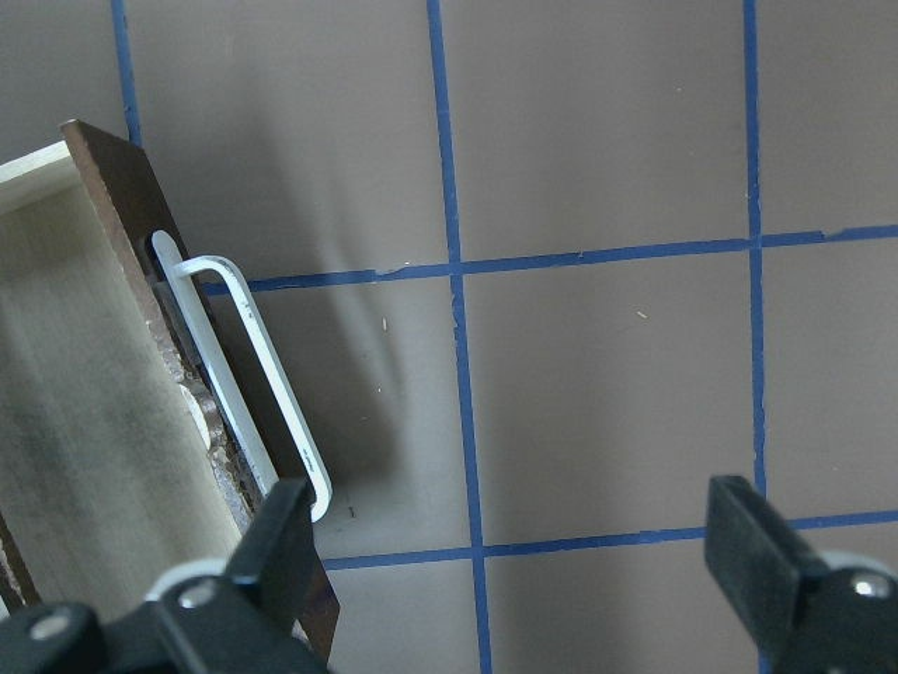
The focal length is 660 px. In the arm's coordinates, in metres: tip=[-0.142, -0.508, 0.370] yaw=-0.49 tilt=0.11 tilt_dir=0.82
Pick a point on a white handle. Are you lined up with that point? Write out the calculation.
White handle: pixel (178, 270)
Spot straight below the gripper: (472, 339)
Error right in the image ≈ -0.163 m
Error up in the image ≈ 0.056 m
Image right, in the arm's axes = (cos(yaw), sin(yaw)) = (cos(-0.49), sin(-0.49)) = (0.882, -0.471)
Image up, in the arm's axes = (-sin(yaw), cos(yaw)) = (0.471, 0.882)
Move = error right × image right + error up × image up = -0.163 × (0.882, -0.471) + 0.056 × (0.471, 0.882) = (-0.117, 0.126) m
Target = tip + move = (-0.142, -0.508) + (-0.117, 0.126) = (-0.259, -0.382) m
Distance to move = √((-0.117)² + 0.126²) = 0.172 m
Lined up (within 0.02 m)? 0.172 ≥ 0.02, so no
